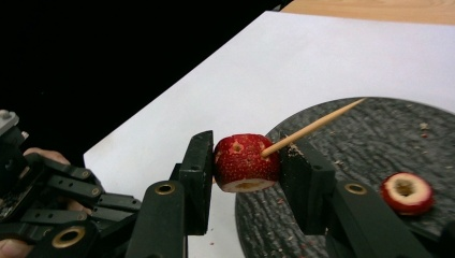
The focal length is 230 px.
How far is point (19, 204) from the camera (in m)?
0.189
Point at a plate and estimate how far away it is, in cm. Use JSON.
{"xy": [376, 145], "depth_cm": 21.3}
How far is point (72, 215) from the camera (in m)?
0.192
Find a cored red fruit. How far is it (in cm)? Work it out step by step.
Pixel: (244, 163)
Edge pixels: (215, 162), (279, 162)
Span in the image = 279 - 215 = 64 px
Actual span ≈ 2.6 cm
Distance from the camera = focal length × actual span / span in the image = 230 × 2.6 / 64 = 9.3 cm
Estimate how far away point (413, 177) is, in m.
0.168
